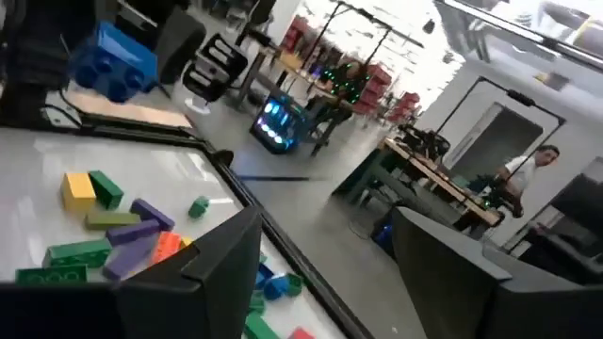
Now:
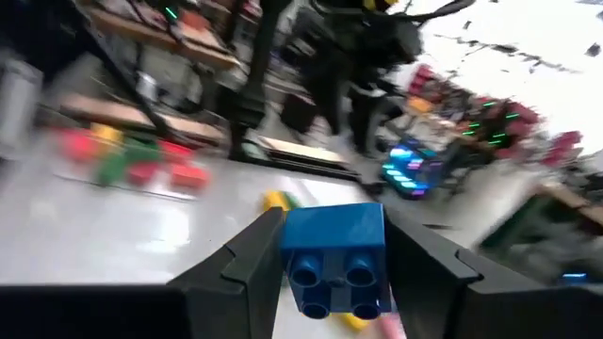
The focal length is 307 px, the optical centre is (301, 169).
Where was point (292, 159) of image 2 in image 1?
[117, 125]
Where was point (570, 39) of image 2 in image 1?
[415, 13]
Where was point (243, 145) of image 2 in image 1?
[41, 110]
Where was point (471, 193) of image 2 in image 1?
[333, 146]
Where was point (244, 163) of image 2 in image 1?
[42, 132]
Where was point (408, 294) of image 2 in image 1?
on the gripper
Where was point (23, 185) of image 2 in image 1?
out of view
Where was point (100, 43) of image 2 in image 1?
out of view
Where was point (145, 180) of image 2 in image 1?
out of view
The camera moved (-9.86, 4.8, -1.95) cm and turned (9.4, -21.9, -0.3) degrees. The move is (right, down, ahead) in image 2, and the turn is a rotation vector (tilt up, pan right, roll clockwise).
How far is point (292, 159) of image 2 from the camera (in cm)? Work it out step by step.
In image 1: (117, 125)
Lens distortion: small
Without the rotation = (117, 125) rotated by (-9.4, 21.9, 0.3) degrees = (253, 178)
Parallax in x = 253 - 292 = -39 px
Pixels from centre = 253 - 301 = -48 px
Depth = (focal length * move right - pixels from centre * move ahead) / parallax = (307 * (-9.86) - (-48) * (-1.95)) / (-39) = (-3027.02 - 93.6) / (-39) = -3120.62 / (-39) = 80.0 cm
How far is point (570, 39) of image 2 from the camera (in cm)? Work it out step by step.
In image 1: (415, 13)
Lens distortion: small
Without the rotation = (415, 13) rotated by (-9.4, 21.9, 0.3) degrees = (564, 43)
Parallax in x = 564 - 570 = -6 px, too small to triangulate
Estimated depth ~ 302.3 cm
